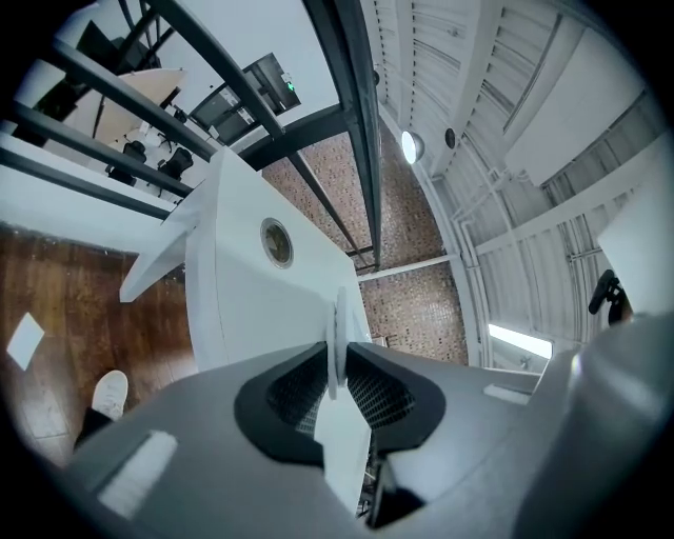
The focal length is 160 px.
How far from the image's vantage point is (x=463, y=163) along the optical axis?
2.111 metres

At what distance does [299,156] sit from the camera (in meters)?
0.371

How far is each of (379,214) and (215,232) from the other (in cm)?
79.5

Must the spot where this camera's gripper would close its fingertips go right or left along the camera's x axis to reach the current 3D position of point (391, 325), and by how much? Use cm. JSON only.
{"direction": "right", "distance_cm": 106.5}

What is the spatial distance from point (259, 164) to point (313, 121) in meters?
0.176

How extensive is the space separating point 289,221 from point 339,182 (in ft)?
12.763

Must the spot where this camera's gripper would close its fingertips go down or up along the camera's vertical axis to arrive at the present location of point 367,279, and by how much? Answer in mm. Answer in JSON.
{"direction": "down", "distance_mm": 224}

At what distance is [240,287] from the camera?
120mm

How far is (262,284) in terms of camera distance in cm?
14.7

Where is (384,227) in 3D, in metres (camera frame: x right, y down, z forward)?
(1.010, -0.783, 3.207)

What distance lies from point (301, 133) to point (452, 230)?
11.210 feet

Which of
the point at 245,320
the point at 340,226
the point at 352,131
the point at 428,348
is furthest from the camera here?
the point at 428,348

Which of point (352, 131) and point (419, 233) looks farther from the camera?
point (419, 233)

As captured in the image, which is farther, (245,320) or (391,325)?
(391,325)

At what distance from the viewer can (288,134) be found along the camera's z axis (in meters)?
0.300

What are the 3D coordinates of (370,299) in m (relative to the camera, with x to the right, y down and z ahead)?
(0.672, 0.687, 3.108)

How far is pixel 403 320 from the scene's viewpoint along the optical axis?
287.7 centimetres

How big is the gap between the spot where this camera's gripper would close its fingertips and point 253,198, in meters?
0.171

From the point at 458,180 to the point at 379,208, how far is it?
312.9 centimetres

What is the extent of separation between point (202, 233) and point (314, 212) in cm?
380.3

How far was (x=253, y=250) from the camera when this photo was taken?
14.7 cm

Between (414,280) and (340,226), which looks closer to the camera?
(340,226)

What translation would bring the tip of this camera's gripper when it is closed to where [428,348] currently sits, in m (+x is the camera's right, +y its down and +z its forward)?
(1.786, 1.594, 2.556)

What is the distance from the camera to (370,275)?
3026mm

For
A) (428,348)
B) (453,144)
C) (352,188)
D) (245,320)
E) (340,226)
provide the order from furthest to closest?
(352,188), (428,348), (453,144), (340,226), (245,320)

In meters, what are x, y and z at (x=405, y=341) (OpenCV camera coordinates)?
(1.359, 1.501, 2.804)

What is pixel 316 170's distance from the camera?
12.522 feet
